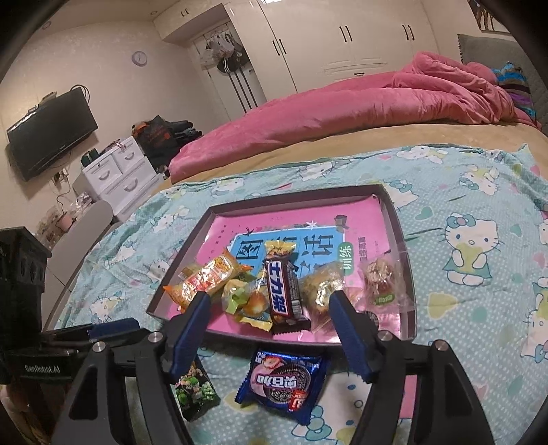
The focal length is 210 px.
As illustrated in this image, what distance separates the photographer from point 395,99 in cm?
47.5

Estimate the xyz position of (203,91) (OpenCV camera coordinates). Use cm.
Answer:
(-105.9, -231.4, 255.6)

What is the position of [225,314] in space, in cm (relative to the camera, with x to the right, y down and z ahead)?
(-5.6, 8.9, 23.5)

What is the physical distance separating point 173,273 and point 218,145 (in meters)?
0.516

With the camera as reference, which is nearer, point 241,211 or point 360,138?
point 241,211

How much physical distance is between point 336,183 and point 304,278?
225mm

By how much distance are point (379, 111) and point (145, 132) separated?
1.924 meters

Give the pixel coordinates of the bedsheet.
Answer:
(462, 191)

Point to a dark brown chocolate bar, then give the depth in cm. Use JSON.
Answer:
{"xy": [283, 290], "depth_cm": 19.9}

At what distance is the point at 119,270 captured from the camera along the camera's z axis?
1.301 feet

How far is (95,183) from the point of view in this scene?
989mm

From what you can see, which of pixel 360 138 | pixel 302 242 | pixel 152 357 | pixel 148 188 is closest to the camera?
pixel 152 357

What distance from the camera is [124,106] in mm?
1373

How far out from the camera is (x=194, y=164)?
0.657 meters

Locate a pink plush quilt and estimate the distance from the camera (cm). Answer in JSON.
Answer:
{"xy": [342, 105], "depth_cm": 52.6}

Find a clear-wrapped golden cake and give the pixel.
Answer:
(322, 289)

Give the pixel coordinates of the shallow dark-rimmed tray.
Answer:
(398, 219)

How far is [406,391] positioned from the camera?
11.3cm

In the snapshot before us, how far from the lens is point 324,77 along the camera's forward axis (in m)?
1.874

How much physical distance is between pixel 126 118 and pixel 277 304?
2.233 meters

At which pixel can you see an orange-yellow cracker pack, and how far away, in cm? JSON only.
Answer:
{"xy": [205, 280], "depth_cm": 23.0}

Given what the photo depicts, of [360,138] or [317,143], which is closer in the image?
[360,138]

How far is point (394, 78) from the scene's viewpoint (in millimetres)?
655
